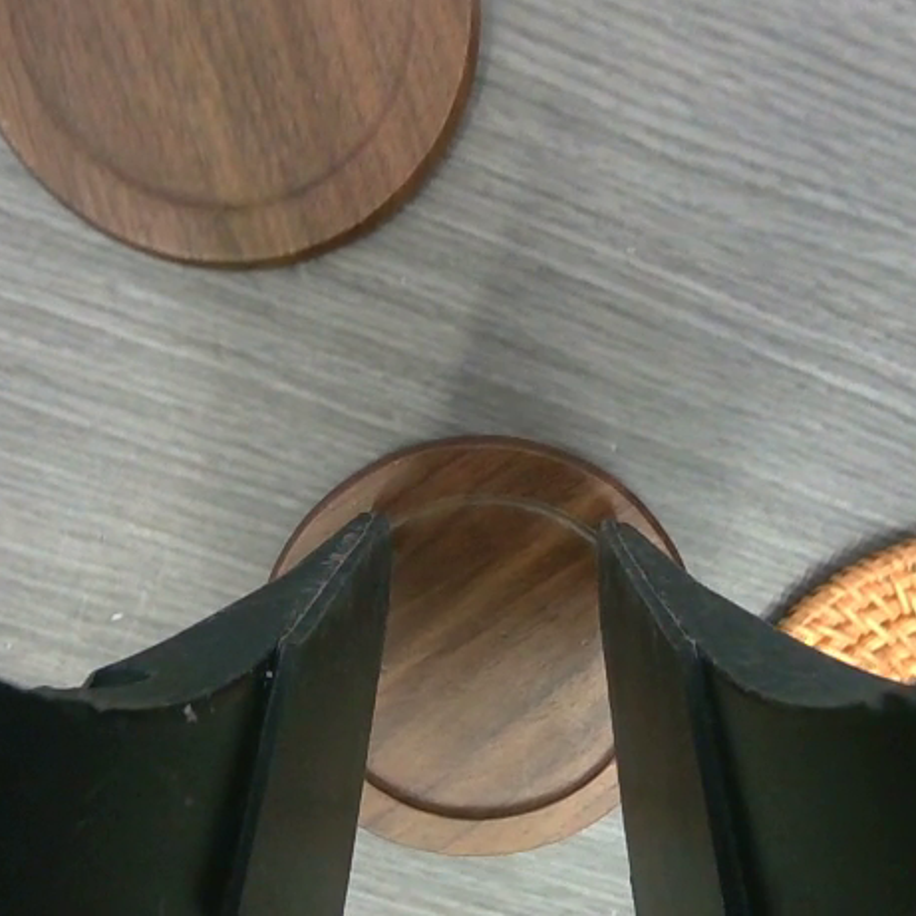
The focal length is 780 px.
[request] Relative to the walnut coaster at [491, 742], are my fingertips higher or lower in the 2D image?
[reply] Higher
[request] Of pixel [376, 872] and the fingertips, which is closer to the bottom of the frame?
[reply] Pixel [376, 872]
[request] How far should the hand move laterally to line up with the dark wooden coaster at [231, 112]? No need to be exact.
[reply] Left 5 centimetres
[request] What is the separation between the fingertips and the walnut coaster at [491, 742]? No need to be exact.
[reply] 5 centimetres
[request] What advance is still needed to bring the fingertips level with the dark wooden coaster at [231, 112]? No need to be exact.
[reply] 5 centimetres
